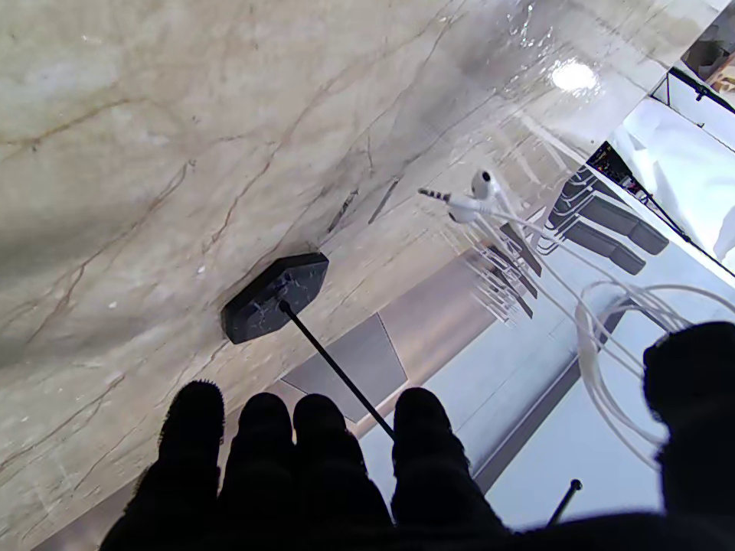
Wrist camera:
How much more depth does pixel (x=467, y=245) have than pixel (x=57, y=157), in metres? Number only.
0.642
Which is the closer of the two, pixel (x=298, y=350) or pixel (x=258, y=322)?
pixel (x=258, y=322)
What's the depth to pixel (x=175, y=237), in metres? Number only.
0.196
